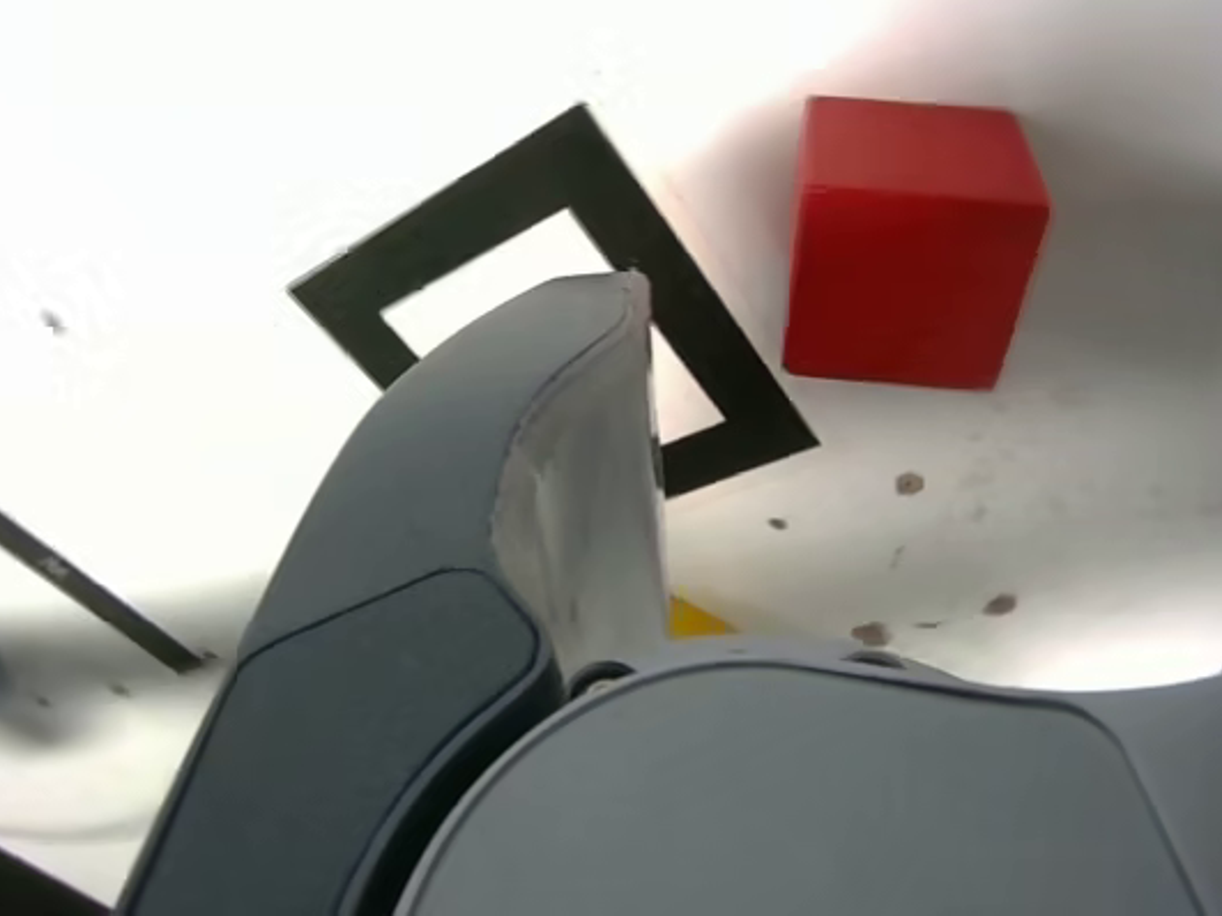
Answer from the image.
How broad is the red cube? Report lengths in centimeters.
approximately 4.0 cm
How much distance separates the camera from the red cube? Report lengths in centimeters.
approximately 14.7 cm
